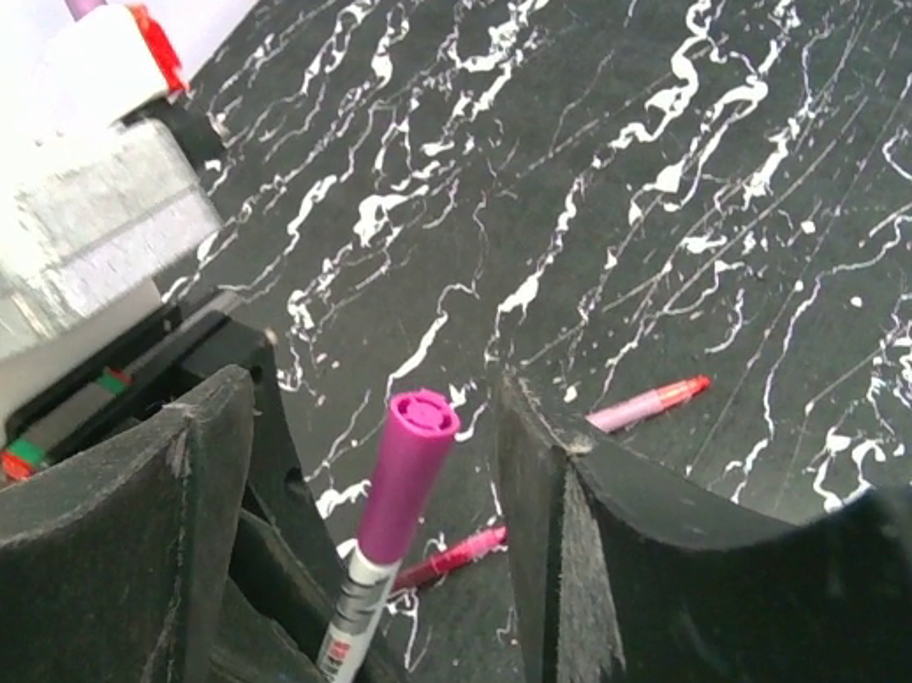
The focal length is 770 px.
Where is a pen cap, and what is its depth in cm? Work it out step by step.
Pixel: (421, 423)
Endpoints: (373, 470), (431, 484)
Apparent span = √((431 − 373)² + (484 − 470)²) = 60 px
True span ≈ 1.1 cm
Depth = focal length × true span / apparent span = 770 × 1.1 / 60 = 14.1 cm
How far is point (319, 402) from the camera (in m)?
0.45
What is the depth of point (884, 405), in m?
0.35
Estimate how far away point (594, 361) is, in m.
0.41
